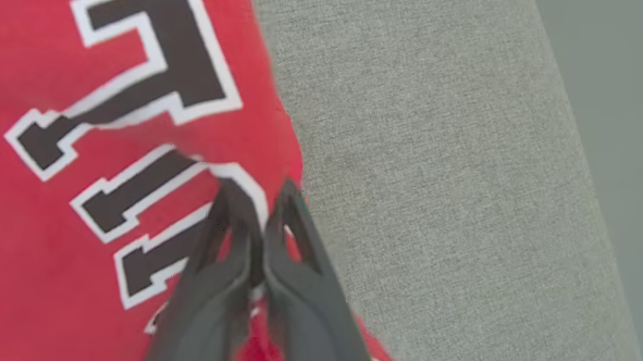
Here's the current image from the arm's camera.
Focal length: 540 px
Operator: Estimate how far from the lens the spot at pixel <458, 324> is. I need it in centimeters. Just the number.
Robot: 28.3
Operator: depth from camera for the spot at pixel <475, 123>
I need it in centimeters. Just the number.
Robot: 29.8
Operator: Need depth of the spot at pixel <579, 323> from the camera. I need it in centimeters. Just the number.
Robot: 30.8
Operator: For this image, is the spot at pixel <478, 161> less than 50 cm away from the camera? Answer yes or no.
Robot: Yes
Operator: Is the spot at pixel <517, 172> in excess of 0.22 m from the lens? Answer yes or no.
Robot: Yes
